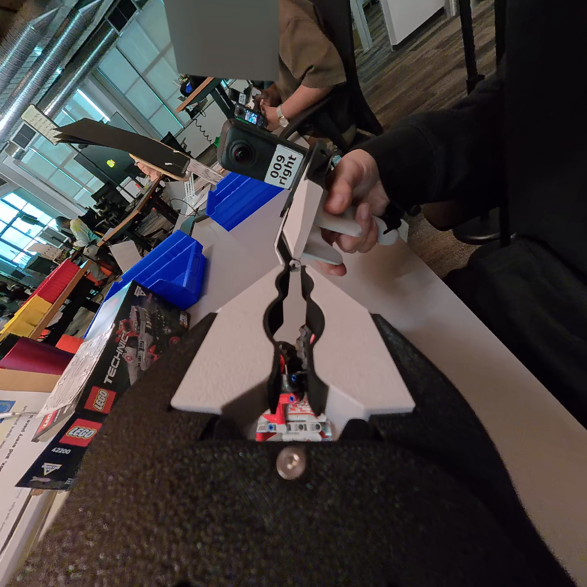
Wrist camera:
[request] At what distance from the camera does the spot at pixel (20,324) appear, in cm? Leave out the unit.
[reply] 147.8
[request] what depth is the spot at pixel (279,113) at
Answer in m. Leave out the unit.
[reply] 0.982
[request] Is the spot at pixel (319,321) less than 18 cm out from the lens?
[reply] yes
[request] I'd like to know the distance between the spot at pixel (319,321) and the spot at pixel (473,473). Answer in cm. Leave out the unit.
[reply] 5.8
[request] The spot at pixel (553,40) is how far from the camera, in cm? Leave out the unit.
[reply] 16.3
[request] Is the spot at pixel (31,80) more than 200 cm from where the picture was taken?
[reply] yes
